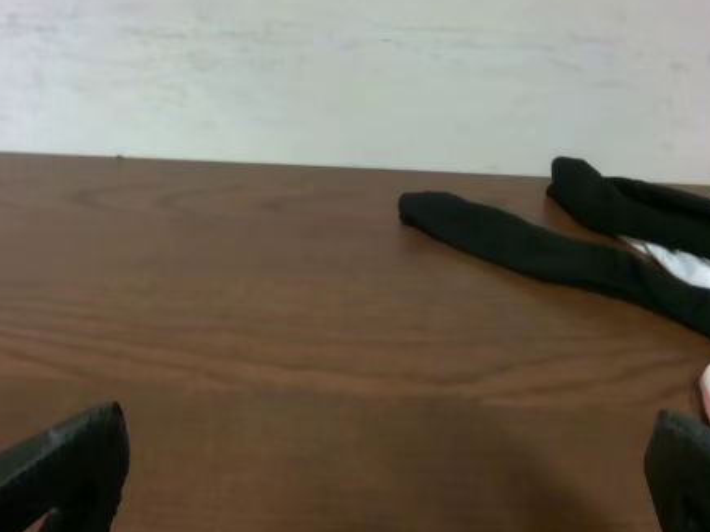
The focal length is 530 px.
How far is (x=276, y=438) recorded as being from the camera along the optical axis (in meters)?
0.297

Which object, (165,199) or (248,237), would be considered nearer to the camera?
(248,237)

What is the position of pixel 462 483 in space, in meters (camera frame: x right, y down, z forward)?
(0.056, 0.112, 0.271)

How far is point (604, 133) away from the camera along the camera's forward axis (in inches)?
21.91

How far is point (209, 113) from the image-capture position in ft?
1.930

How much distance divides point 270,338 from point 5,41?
0.469m

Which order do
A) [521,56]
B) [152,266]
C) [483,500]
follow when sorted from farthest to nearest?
[521,56] > [152,266] > [483,500]

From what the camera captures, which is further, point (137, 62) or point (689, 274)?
point (137, 62)

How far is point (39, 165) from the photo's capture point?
0.613 metres

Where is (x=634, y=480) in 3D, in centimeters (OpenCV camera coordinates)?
(14.6, 11.2, 26.9)

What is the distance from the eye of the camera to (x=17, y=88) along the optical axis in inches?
23.61

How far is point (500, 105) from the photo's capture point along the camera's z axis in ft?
1.800

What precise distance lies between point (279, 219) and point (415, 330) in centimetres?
19.9

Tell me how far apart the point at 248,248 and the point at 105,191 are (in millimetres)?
199

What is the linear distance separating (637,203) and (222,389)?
1.304 feet

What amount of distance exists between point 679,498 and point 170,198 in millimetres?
531

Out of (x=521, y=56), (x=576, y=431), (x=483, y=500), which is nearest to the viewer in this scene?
(x=483, y=500)

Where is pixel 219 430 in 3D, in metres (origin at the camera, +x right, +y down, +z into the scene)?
(-0.075, 0.092, 0.302)

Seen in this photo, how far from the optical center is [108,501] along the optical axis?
94 mm

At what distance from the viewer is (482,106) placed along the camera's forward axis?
55.1cm

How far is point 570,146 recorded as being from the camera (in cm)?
56.7

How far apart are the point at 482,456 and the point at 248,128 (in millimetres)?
442

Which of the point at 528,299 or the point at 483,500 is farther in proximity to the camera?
the point at 528,299
